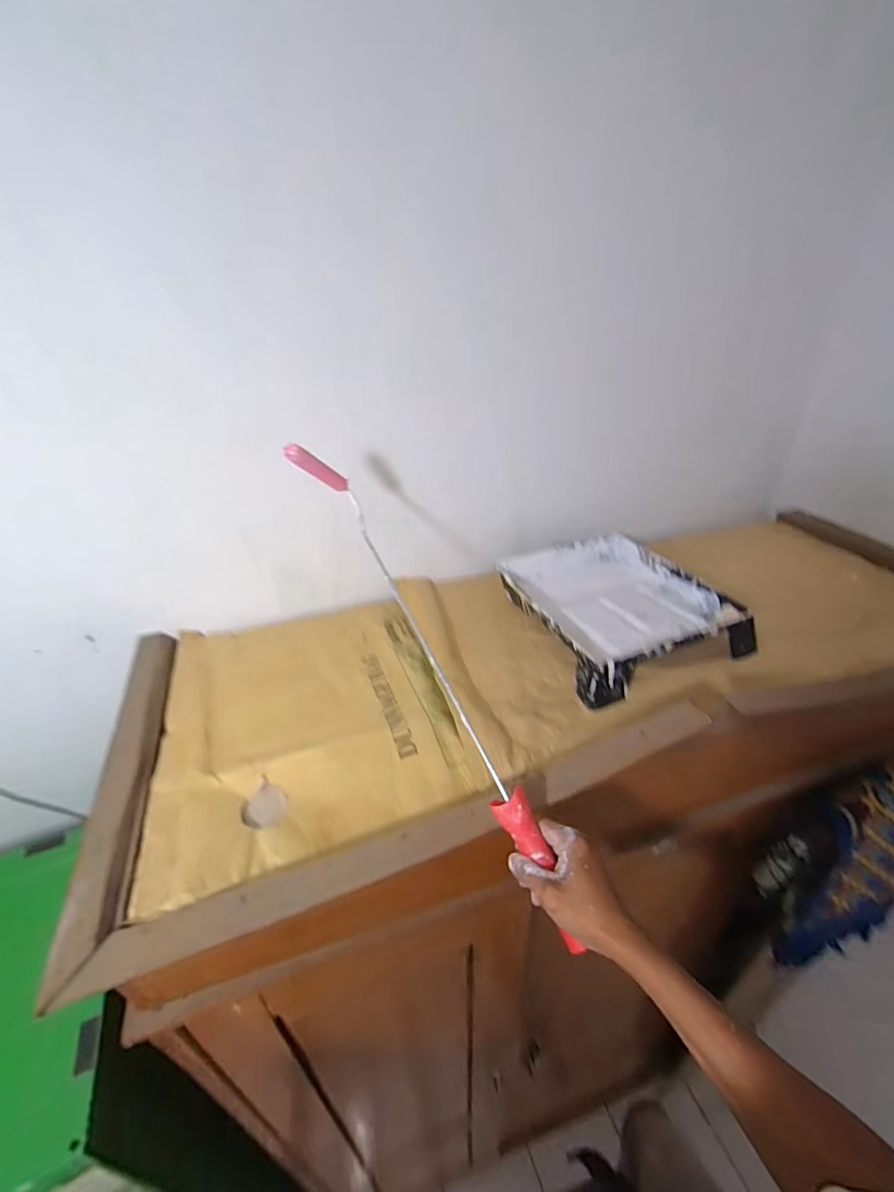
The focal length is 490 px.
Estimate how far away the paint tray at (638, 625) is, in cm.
89.5
